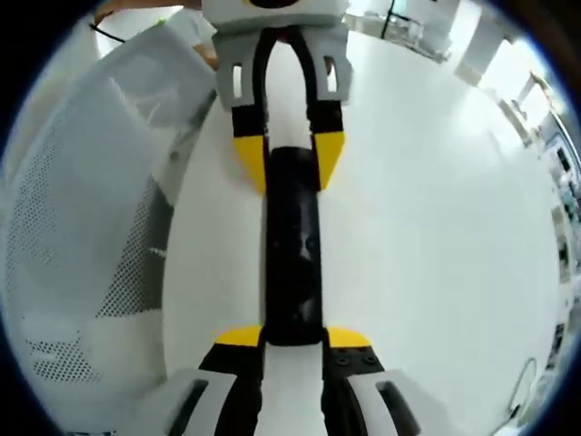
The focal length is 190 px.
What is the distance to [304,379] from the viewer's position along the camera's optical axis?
0.371 feet

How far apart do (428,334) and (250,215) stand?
0.187 metres

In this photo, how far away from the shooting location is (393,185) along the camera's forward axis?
0.160 m

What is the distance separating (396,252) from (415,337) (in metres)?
0.078

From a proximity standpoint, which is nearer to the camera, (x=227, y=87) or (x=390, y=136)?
(x=227, y=87)

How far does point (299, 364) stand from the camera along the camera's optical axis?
0.384ft

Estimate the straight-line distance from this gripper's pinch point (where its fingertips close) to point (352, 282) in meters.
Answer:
0.039

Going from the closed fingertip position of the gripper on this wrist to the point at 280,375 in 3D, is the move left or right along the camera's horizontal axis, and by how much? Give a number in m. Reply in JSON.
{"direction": "left", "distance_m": 0.020}

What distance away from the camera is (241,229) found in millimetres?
146

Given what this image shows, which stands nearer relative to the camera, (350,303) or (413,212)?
(350,303)

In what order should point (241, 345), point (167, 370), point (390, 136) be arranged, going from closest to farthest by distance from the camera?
point (241, 345), point (167, 370), point (390, 136)

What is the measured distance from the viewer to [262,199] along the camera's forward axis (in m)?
0.153

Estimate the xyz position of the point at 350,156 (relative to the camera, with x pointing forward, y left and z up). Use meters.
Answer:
(0.168, -0.056, 0.072)

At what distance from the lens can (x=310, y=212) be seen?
0.140 metres

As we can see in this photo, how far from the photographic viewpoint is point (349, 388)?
47mm

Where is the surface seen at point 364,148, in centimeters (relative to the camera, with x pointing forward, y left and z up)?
(17.2, -7.3, 8.5)

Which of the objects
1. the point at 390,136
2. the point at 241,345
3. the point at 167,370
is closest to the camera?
the point at 241,345

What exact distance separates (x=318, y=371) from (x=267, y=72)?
37.1 centimetres

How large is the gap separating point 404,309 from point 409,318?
0.035 ft

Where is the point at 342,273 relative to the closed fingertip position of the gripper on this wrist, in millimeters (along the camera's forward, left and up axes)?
(10, -26, 24)

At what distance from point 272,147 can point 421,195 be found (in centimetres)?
15.4

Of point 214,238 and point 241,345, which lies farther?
point 214,238

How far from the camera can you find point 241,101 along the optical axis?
10.6 centimetres

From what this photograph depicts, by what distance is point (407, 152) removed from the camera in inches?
6.82

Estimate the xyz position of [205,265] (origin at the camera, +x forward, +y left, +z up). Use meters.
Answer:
(0.137, 0.067, -0.026)

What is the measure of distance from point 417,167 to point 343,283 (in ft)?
0.490

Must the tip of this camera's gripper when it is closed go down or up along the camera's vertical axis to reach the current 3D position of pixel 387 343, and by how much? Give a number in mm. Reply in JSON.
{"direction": "down", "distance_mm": 33}
